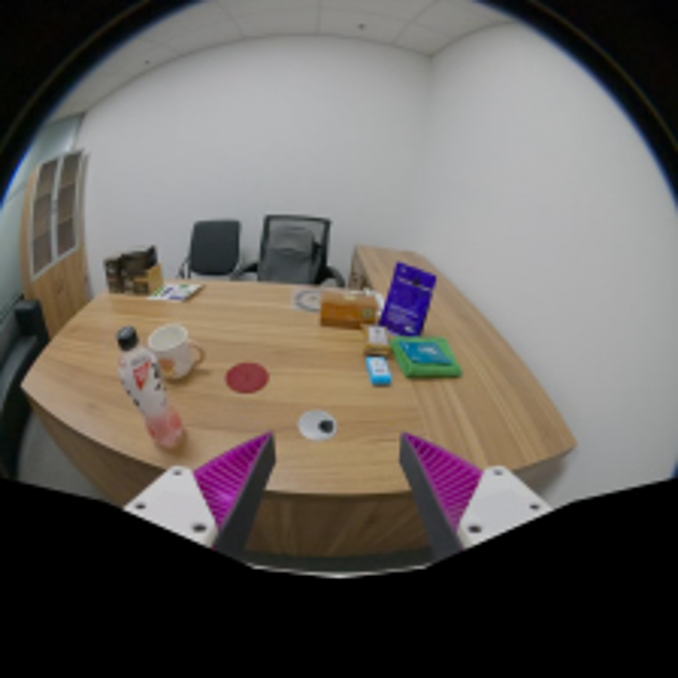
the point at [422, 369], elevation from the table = 2.4 cm
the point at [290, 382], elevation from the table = 0.0 cm
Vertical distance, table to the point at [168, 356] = 7.5 cm
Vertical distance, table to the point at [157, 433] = 4.9 cm
